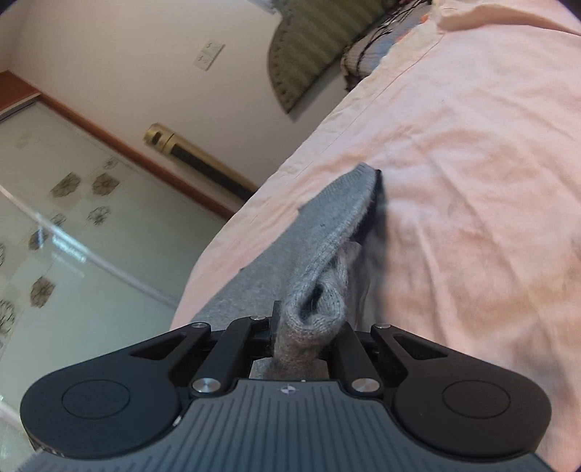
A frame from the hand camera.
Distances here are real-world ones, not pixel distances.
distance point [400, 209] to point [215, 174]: 117.9 centimeters
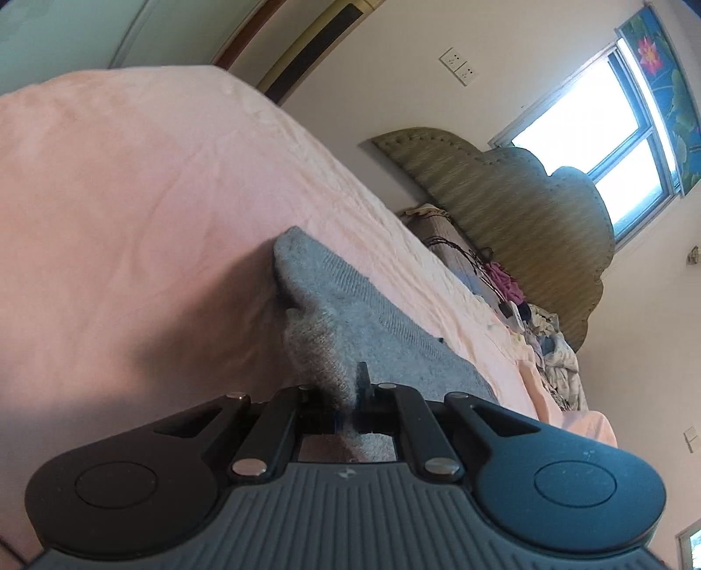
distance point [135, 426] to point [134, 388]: 2.1 centimeters
